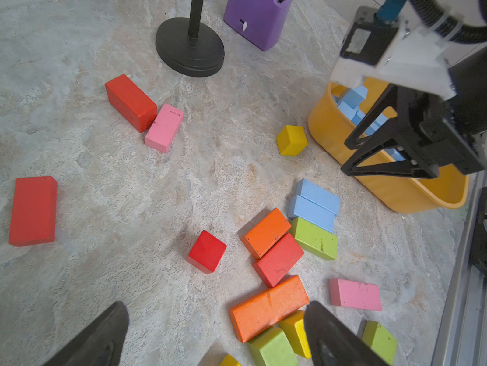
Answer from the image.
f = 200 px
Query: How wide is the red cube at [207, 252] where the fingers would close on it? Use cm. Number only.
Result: 2.9
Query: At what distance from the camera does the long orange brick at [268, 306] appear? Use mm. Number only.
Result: 208
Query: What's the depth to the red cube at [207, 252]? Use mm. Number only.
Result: 196
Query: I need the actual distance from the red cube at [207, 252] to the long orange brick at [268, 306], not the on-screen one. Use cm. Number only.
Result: 8.3
